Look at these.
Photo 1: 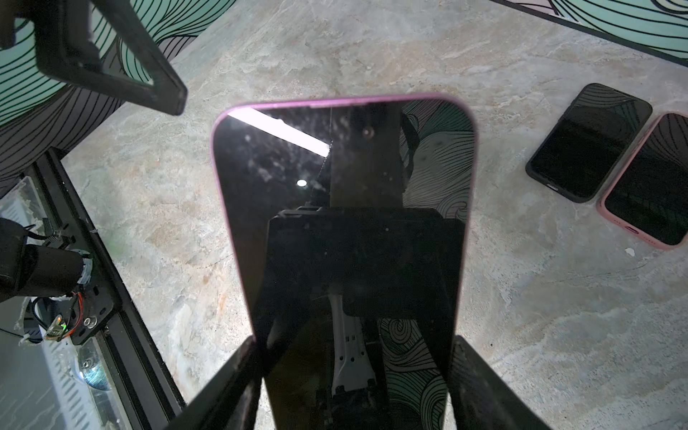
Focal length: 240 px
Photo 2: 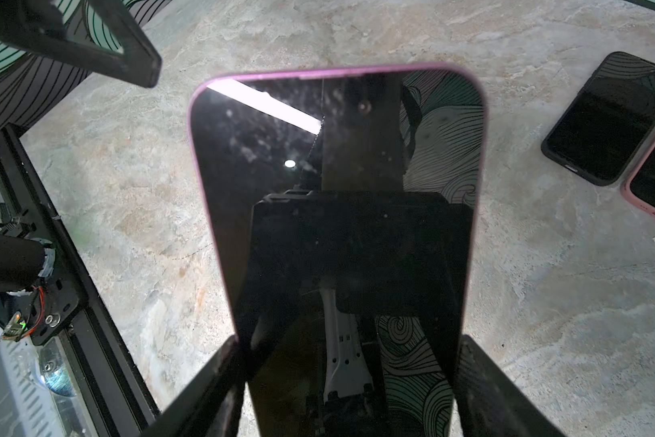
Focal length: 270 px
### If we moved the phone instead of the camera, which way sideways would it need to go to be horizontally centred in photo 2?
left

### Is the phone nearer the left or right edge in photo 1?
right

